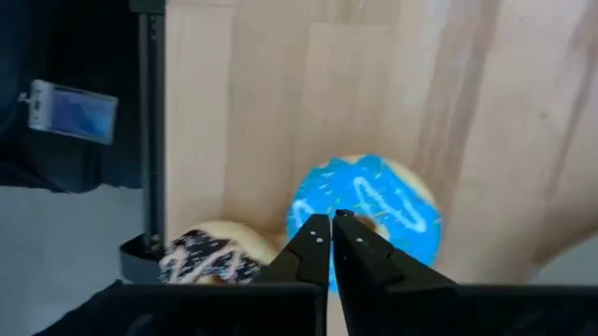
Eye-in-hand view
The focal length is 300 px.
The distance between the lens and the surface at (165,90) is 19.5 centimeters.
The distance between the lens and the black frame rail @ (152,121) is 20.4 centimeters.
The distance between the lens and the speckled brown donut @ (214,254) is 17.9 centimeters.
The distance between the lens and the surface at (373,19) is 15.7 centimeters.
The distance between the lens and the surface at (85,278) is 81.6 centimeters.
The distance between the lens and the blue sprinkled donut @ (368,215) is 15.0 centimeters.
